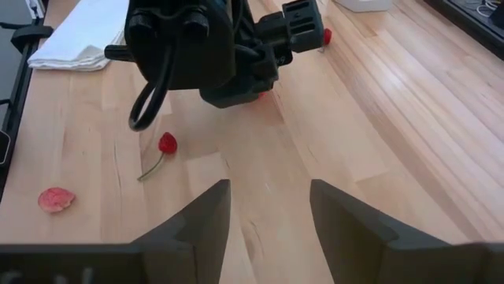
**Question:** Would the hand remain short of the stem @ column 142, row 177 following a 300 mm forward move along its axis?
A) No
B) Yes
**Answer:** A

**Question:** Lateral offset, tool tip to the stem @ column 142, row 177?
A) 136 mm to the left
B) 136 mm to the right
**Answer:** A

